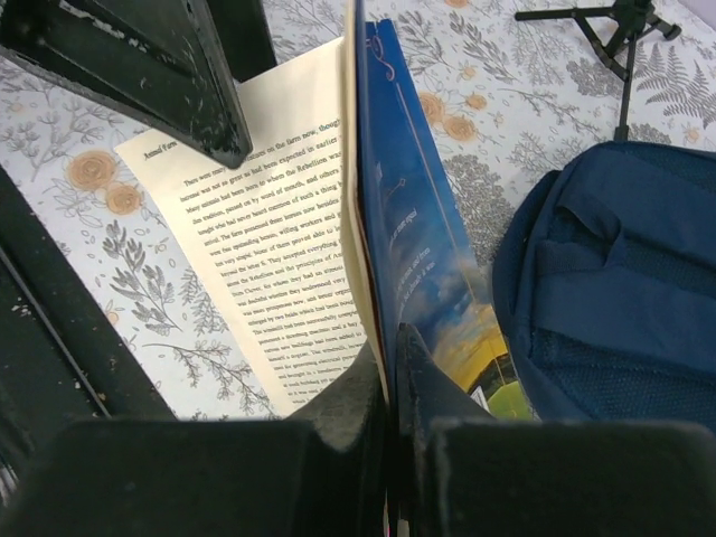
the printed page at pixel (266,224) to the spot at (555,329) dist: 20.7 cm
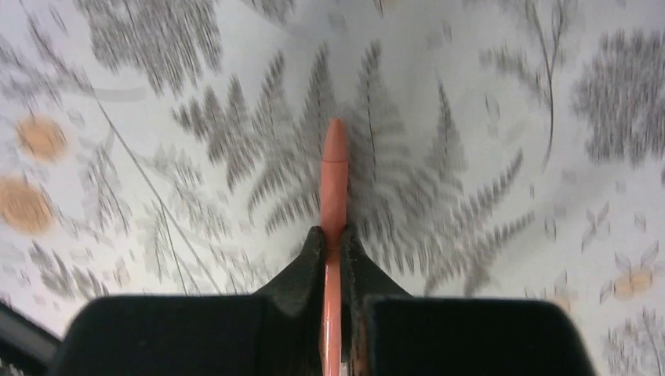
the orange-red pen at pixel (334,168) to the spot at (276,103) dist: 3.6 cm
